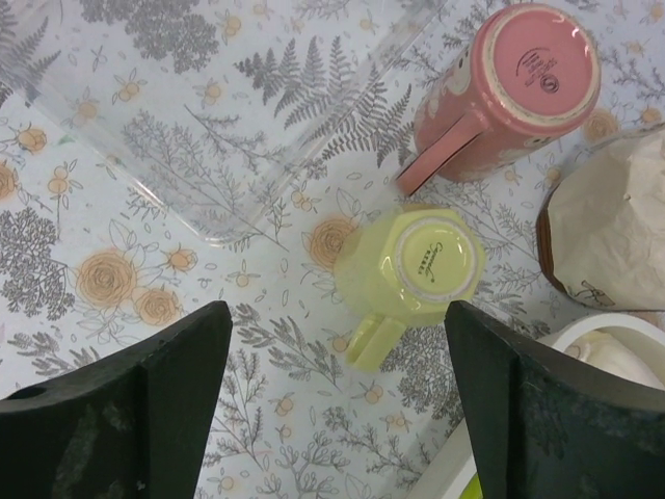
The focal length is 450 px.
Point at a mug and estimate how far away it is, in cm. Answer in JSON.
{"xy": [514, 96], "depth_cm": 26.4}
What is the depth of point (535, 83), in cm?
26.9
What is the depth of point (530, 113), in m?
0.263
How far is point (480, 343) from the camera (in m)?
0.116
